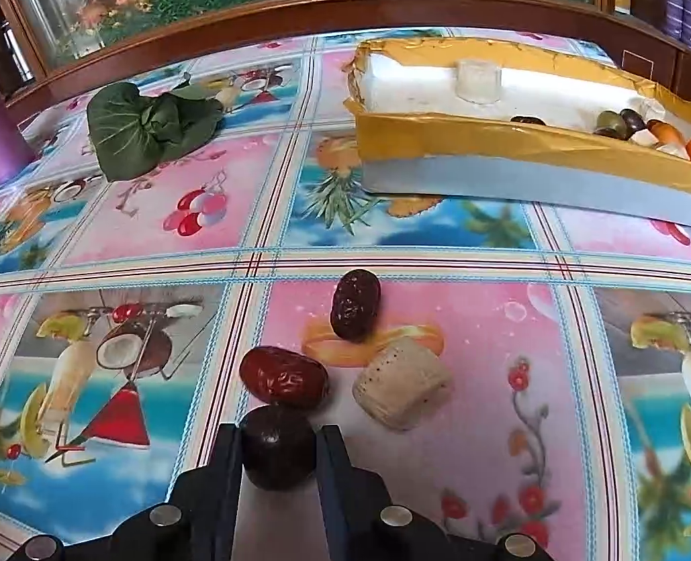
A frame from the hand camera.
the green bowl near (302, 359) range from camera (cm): not in frame
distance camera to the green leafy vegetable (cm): 27.7
